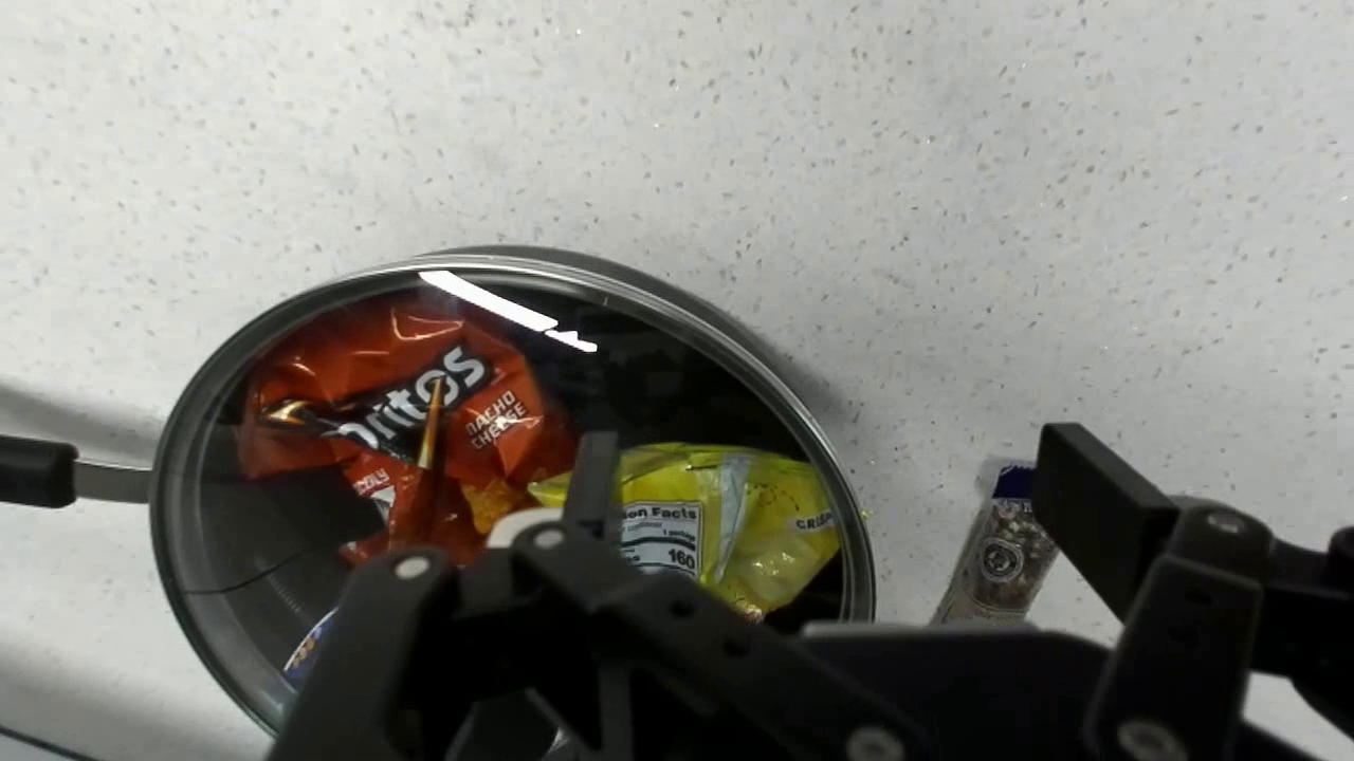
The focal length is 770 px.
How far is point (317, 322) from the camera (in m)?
0.281
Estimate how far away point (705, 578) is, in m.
0.272
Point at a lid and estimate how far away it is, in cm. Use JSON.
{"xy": [383, 415], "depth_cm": 29.2}
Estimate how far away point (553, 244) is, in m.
0.305
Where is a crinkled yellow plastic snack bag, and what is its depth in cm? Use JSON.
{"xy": [726, 521], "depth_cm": 27.3}
